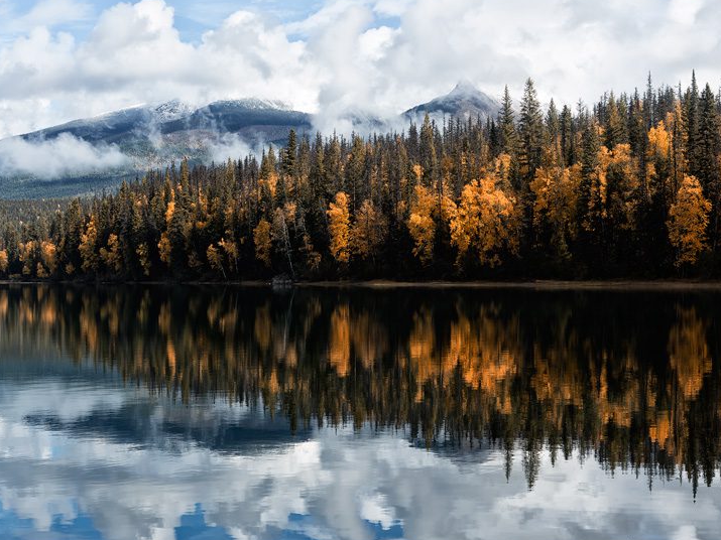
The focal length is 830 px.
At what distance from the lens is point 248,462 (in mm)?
19018

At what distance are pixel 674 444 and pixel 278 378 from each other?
15.6 metres

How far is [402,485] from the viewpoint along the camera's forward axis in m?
17.1

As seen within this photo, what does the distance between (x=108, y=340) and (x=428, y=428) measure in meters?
30.9

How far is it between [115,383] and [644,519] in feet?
71.8

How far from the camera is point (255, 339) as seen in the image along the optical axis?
4711 centimetres

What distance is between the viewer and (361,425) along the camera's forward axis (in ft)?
75.1

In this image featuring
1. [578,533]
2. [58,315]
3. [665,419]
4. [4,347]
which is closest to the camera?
[578,533]

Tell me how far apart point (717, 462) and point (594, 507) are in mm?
4454

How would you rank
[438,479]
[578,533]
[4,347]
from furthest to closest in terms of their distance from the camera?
[4,347], [438,479], [578,533]

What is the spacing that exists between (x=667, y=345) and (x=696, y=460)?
2265 centimetres

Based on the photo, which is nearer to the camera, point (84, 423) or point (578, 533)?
point (578, 533)

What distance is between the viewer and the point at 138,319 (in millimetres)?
64363

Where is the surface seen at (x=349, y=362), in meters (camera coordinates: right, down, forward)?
(-0.48, 3.94, 35.55)

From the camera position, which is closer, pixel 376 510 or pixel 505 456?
pixel 376 510

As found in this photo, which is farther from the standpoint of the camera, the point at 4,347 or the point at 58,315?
the point at 58,315

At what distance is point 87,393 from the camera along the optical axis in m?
29.1

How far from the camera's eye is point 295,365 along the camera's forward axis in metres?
35.2

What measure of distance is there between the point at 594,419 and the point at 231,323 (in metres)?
38.9

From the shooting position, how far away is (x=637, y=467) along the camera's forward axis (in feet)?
59.8

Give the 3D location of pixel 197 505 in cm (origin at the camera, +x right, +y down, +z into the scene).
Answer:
(-314, 453, 1580)

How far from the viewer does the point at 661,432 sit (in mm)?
21310

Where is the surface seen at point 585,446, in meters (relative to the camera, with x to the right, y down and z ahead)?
(5.32, 4.21, 20.14)
